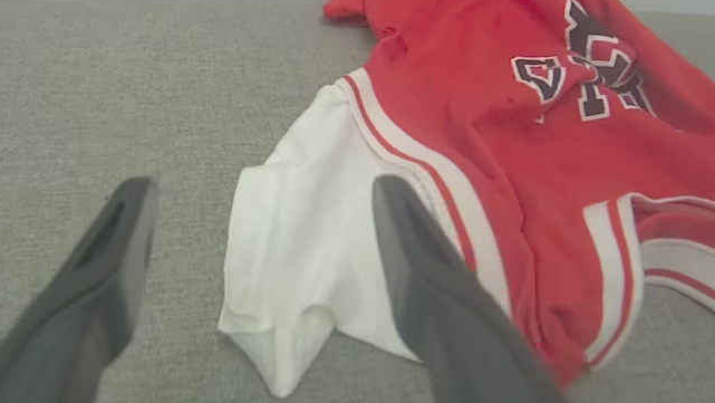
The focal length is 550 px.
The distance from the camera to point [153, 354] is 17 centimetres.
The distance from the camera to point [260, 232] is 19 centimetres.
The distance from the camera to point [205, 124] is 25 centimetres.
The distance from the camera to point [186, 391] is 17 centimetres.
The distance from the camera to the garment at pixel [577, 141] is 28 centimetres.
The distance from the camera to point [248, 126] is 26 centimetres.
